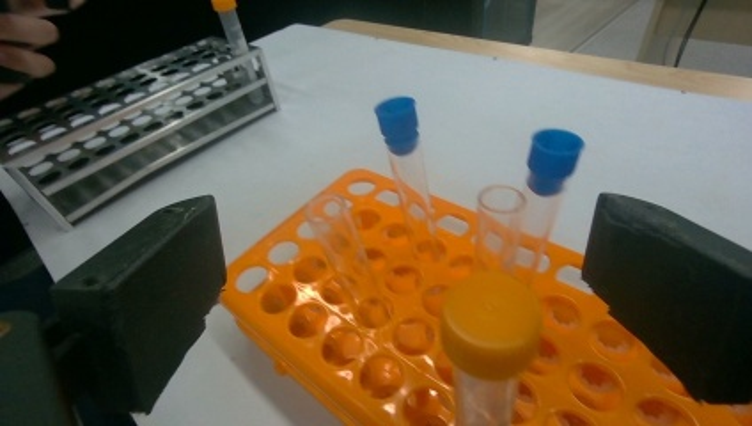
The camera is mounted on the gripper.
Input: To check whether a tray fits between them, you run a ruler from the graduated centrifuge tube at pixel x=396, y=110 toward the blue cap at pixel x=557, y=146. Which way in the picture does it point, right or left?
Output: Right.
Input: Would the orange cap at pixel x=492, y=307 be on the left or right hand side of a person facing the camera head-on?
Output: Left.
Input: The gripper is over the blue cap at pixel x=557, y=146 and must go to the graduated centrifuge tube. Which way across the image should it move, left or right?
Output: Left.
